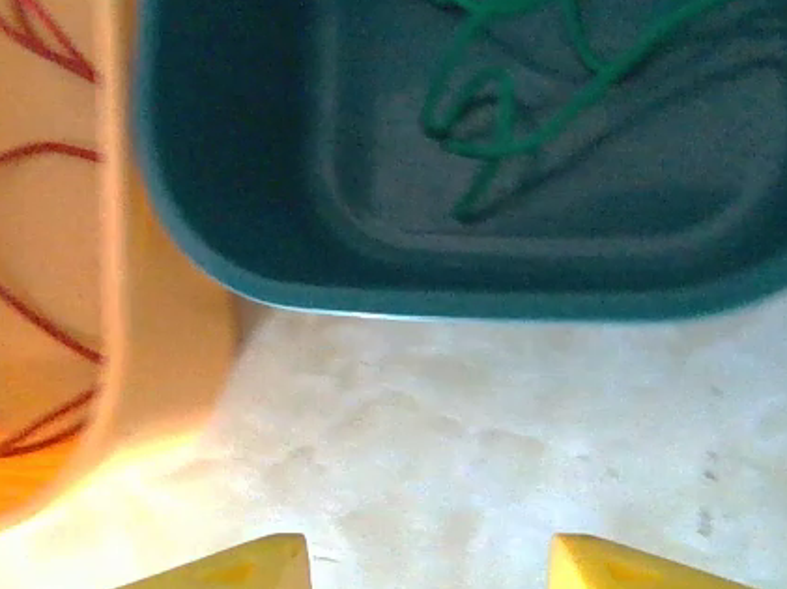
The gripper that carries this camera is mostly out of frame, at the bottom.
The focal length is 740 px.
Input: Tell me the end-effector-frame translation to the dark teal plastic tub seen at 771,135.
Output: 0.085 metres right, 0.029 metres up, 0.111 metres forward
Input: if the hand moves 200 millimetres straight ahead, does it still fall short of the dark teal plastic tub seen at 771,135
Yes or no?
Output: no
